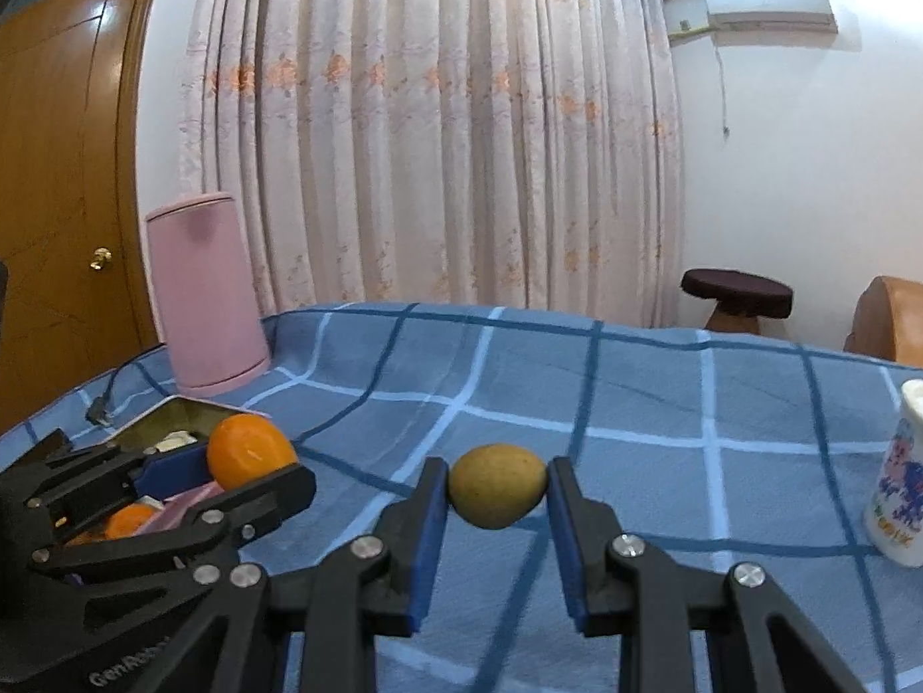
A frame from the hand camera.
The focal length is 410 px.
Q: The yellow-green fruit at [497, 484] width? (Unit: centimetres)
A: About 2.8 centimetres
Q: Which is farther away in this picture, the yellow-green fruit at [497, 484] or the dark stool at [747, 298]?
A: The dark stool
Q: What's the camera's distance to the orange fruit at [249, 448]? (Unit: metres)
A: About 0.129 metres
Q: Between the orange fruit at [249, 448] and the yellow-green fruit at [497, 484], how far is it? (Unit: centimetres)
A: About 9.4 centimetres
